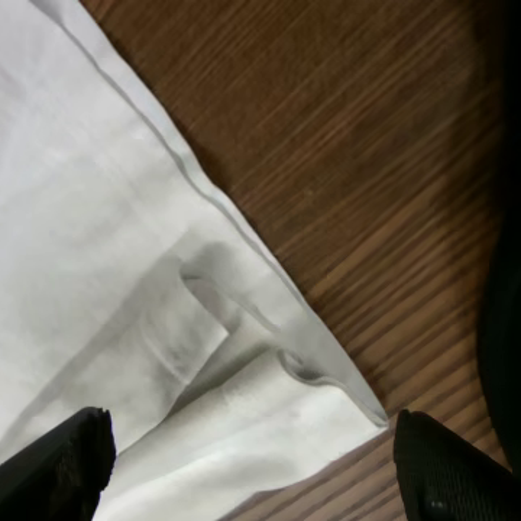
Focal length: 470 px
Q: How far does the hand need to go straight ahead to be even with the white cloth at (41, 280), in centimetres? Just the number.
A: 9.8
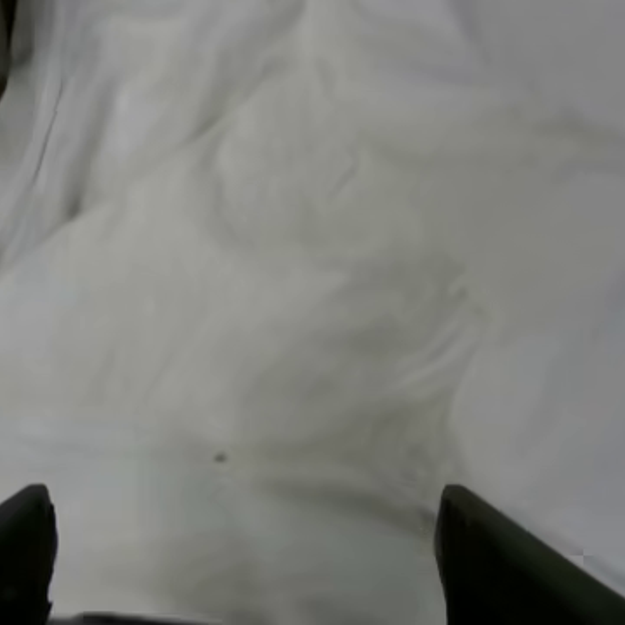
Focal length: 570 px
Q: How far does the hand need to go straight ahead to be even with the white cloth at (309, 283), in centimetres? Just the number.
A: 15.8
